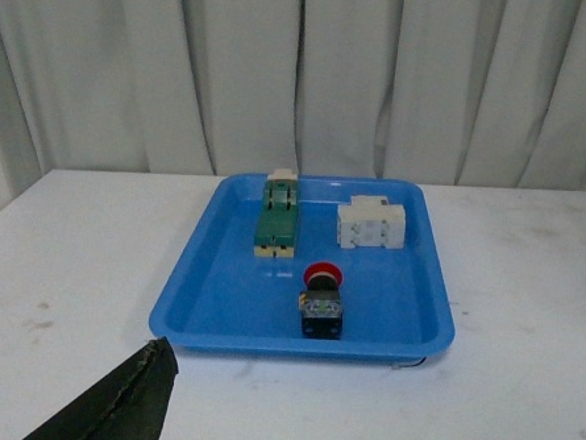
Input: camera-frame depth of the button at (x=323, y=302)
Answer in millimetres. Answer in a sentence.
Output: The depth is 468 mm.
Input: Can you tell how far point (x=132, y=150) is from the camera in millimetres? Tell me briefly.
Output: Close to 761 mm.
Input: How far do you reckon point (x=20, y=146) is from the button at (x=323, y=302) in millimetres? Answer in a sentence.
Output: My estimate is 510 mm.
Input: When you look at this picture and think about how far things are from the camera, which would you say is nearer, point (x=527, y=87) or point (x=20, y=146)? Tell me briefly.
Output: Closer: point (x=527, y=87)
